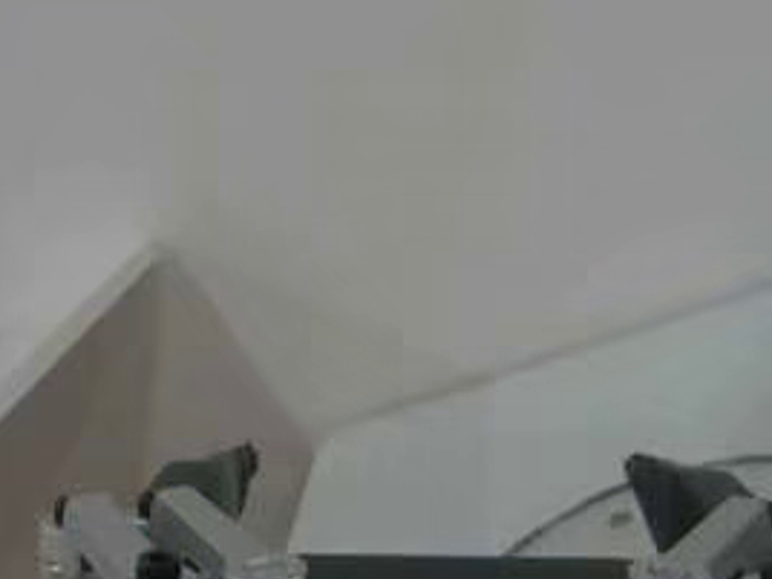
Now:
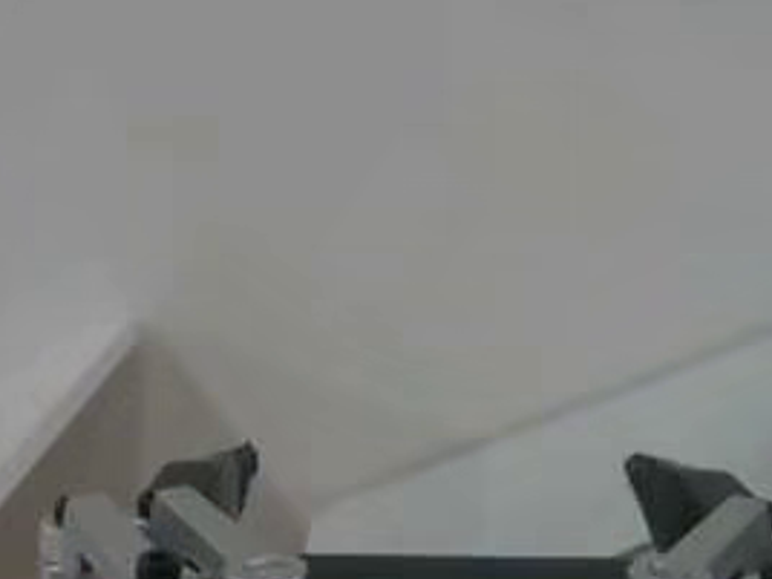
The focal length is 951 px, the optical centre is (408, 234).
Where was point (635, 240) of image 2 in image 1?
[655, 182]
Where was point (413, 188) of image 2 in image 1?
[436, 119]
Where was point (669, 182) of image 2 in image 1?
[693, 125]
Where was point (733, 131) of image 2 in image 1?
[760, 75]
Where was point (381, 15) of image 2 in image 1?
out of view
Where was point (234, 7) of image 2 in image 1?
out of view
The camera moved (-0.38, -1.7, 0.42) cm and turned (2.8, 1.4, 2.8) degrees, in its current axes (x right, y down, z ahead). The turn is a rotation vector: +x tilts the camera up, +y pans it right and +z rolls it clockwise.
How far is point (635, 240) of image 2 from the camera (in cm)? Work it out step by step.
Same point in image 1: (655, 182)
Lens distortion: small
Without the rotation = (655, 182) rotated by (-2.8, -1.4, -2.8) degrees = (628, 217)
Shift in y = 217 - 240 = -23 px
Pixels from centre = 217 - 234 = -17 px
Depth = (focal length · move down - pixels from centre · move ahead) / shift = (951 · (-1.7) - (-17) · 0.42) / (-23) = (-1616.7 - (-7.14)) / (-23) = -1609.56 / (-23) = 70.0 cm
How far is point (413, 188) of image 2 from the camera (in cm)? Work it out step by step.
Same point in image 1: (436, 119)
Lens distortion: small
Without the rotation = (436, 119) rotated by (-2.8, -1.4, -2.8) degrees = (408, 165)
Shift in y = 165 - 188 = -23 px
Pixels from centre = 165 - 234 = -69 px
Depth = (focal length · move down - pixels from centre · move ahead) / shift = (951 · (-1.7) - (-69) · 0.42) / (-23) = (-1616.7 - (-28.98)) / (-23) = -1587.72 / (-23) = 69.0 cm
